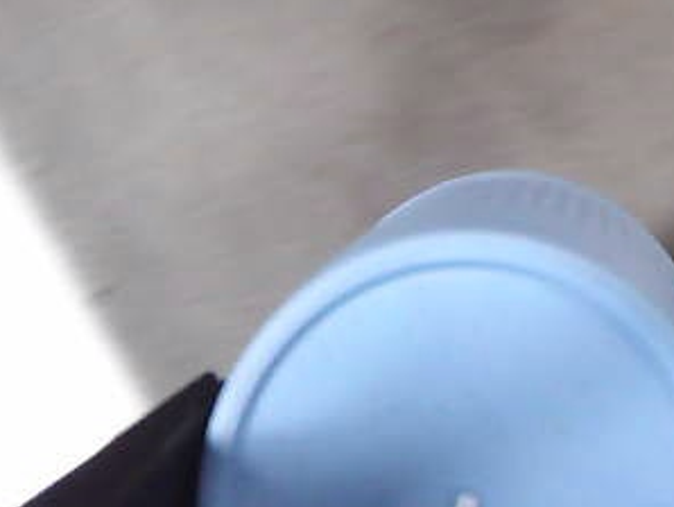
[INFO] pixel (356, 406) distance from lens: 0.112 m
[INFO] camera range to pixel (93, 191): 0.404 m
[INFO] depth to pixel (455, 408): 0.110 m
[INFO] larger camera distance pixel (496, 229) or pixel (89, 299): pixel (89, 299)
[INFO] estimated 3D distance, pixel (455, 408) to pixel (403, 143): 0.275 m
[INFO] camera-to-pixel (403, 143) distance: 0.379 m
